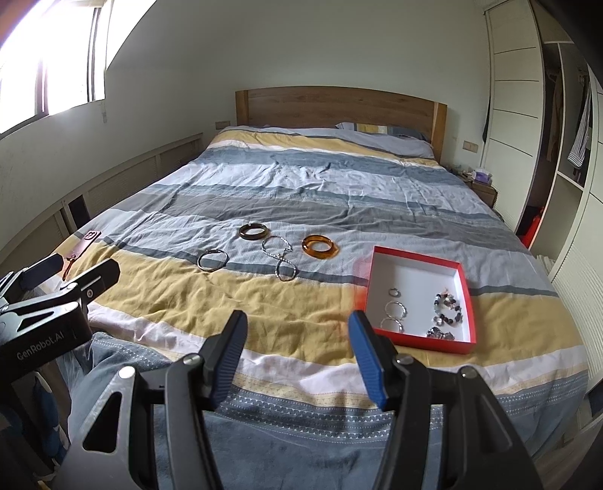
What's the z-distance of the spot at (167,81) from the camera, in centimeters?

130cm

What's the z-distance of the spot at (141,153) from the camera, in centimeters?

134cm

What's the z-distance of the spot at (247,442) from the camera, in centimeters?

20cm

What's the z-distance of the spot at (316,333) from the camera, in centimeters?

34cm

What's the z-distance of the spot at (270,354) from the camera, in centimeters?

32cm

